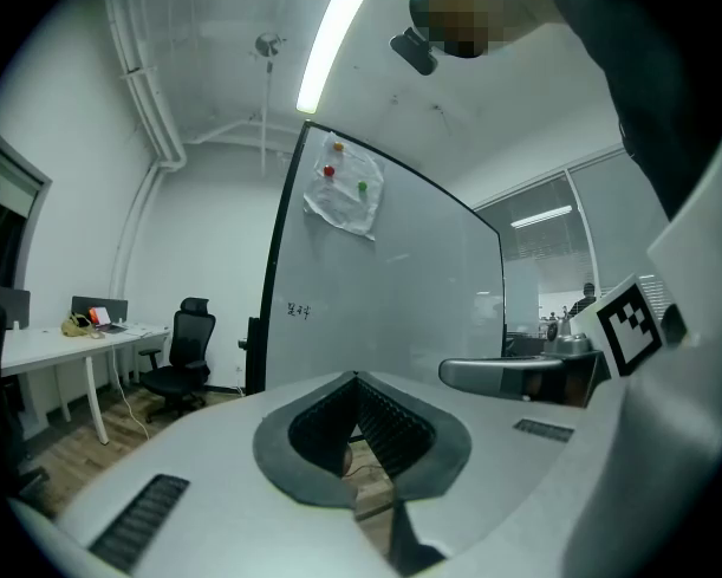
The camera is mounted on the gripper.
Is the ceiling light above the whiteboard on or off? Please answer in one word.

On

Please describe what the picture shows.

The picture shows a wide-angle view over a gripper in an office, with a large whiteboard in front of it and a desk and a black office chair to the left.

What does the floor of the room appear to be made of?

The floor appears to be made of wood or a wood-effect material.

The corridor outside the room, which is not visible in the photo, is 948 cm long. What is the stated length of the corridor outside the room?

The stated length of the corridor is 948 cm.

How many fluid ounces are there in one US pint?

16 US fluid ounces

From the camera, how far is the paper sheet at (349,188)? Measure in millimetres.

445 mm

